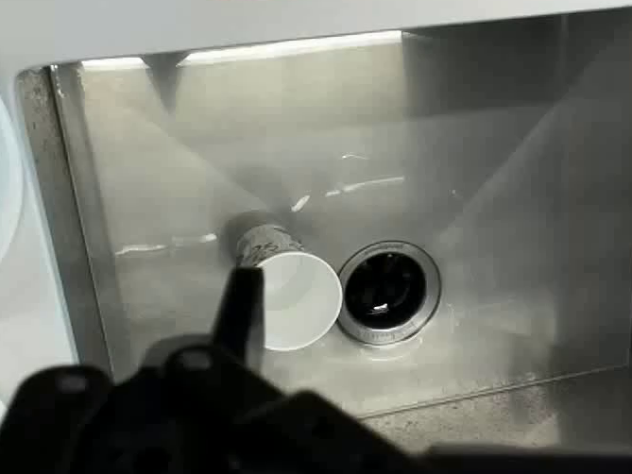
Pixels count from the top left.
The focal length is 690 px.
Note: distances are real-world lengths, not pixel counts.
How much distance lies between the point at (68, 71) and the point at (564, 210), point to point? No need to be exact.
50 centimetres
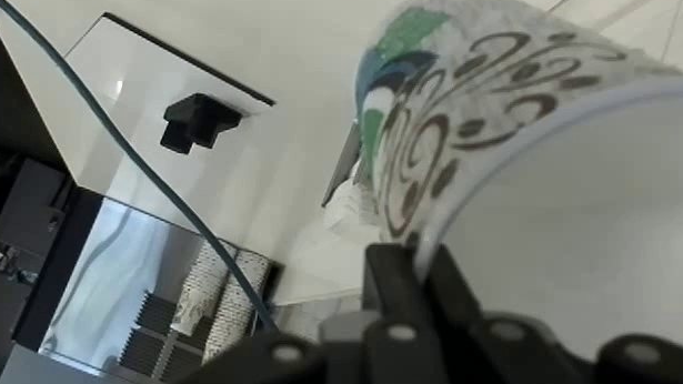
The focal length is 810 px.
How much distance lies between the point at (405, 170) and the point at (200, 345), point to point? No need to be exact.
208 centimetres
